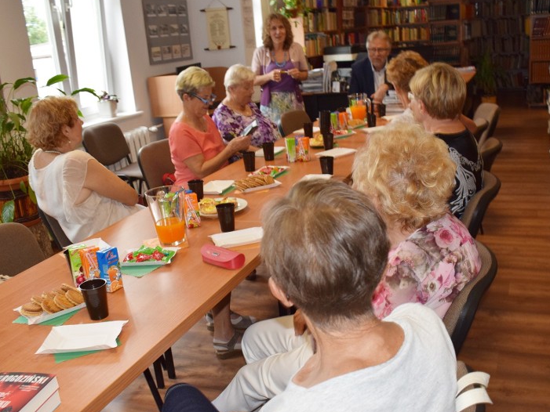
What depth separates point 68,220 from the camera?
268 cm

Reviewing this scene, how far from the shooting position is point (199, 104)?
3.42 metres

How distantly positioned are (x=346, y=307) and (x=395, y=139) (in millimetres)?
806

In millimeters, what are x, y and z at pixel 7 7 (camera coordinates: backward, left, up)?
(-4246, 1851, 1376)

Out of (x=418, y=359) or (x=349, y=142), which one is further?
(x=349, y=142)

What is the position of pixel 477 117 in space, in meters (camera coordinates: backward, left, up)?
(-4.38, -1.46, 0.64)

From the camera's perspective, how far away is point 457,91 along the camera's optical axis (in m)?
2.64

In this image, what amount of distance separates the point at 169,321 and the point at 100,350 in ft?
0.63

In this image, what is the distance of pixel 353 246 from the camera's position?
103 cm

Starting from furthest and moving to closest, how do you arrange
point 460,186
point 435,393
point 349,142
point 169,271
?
point 349,142 → point 460,186 → point 169,271 → point 435,393

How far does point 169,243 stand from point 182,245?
0.05 metres

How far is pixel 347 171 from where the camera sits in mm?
2901

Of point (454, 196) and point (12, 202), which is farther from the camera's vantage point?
point (12, 202)

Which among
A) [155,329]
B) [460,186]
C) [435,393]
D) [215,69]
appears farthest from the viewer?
[215,69]

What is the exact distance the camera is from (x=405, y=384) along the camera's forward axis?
1012 mm

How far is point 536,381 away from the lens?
2448 millimetres

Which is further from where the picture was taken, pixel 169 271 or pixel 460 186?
pixel 460 186

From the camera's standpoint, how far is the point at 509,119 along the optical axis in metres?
8.50

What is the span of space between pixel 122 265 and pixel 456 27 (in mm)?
9533

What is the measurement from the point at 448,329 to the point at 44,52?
4398mm

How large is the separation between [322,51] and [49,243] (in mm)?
4892

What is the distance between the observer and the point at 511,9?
36.8 ft

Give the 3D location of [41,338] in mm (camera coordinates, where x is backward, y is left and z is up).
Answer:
(-1543, 592, -337)
